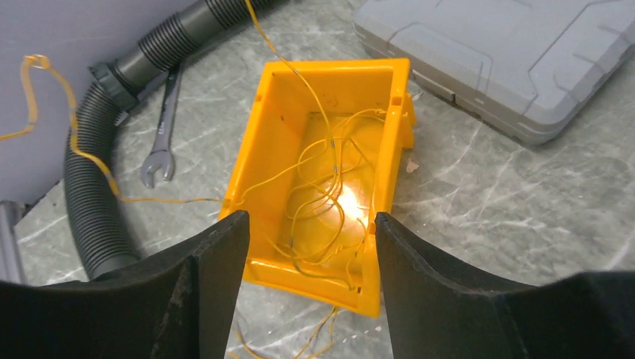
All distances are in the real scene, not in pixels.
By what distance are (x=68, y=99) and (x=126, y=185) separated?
0.149 meters

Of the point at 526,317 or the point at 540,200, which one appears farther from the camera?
the point at 540,200

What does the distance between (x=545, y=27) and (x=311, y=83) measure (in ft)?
0.581

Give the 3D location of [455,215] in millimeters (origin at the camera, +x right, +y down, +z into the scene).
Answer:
(106, 30, 260)

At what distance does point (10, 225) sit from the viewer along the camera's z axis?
1.486 feet

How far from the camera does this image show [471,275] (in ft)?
0.249

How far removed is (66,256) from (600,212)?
545 mm

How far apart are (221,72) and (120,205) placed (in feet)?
0.667

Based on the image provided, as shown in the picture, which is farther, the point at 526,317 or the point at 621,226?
the point at 621,226

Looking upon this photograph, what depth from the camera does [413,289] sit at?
8.6cm

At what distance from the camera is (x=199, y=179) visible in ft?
1.182

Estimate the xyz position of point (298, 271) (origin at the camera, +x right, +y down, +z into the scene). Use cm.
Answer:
(-1.9, 7.0, 24.3)

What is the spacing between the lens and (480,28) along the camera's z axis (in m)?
0.249

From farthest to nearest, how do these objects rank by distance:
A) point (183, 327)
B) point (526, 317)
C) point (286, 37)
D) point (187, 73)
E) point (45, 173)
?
point (45, 173) > point (187, 73) > point (286, 37) > point (183, 327) > point (526, 317)

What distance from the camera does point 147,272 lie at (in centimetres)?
7.7

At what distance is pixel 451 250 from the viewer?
0.253 metres

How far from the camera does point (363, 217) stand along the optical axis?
28.2cm
